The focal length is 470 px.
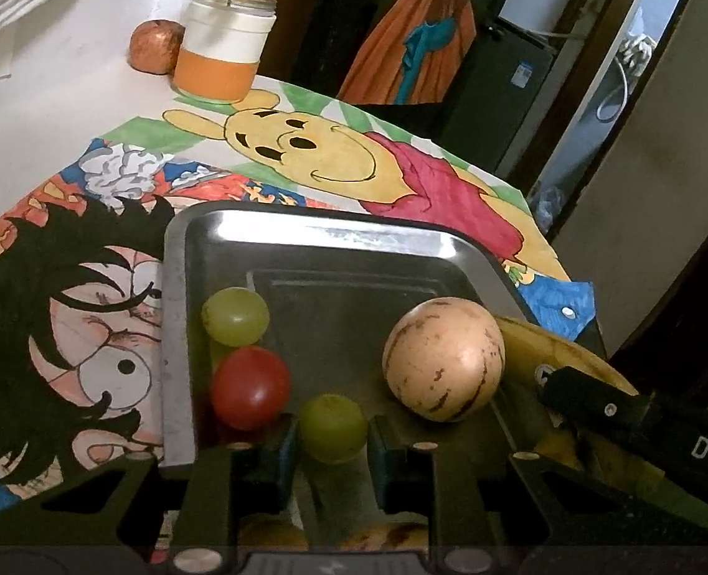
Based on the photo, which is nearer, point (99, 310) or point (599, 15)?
point (99, 310)

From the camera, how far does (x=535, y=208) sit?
2.25m

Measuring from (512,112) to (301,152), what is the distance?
1.66m

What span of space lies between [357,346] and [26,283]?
160 millimetres

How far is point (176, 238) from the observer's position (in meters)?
0.22

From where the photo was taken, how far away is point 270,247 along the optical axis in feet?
0.83

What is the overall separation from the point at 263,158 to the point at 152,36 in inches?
8.18

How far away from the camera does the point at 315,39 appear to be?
0.69 metres

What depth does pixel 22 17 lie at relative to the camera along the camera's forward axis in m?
0.25

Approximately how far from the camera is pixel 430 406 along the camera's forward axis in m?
0.18

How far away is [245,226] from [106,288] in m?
0.09

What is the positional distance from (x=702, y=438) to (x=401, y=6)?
87.6 centimetres

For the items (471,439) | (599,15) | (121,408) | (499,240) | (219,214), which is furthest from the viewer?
(599,15)

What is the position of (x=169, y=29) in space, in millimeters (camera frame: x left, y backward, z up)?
(185, -394, 269)

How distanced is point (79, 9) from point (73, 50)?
4.3 centimetres

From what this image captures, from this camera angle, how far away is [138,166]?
26.9cm

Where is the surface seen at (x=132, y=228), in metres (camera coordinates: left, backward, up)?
(0.119, -0.228, 0.033)

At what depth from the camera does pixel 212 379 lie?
0.17m

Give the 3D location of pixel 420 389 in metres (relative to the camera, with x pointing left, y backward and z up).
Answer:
(-0.027, -0.183, -0.041)

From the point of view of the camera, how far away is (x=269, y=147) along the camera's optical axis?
368 mm

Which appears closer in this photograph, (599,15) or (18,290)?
(18,290)

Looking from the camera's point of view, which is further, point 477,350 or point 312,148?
point 312,148

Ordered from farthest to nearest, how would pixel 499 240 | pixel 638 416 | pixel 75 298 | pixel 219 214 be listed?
pixel 499 240, pixel 219 214, pixel 75 298, pixel 638 416
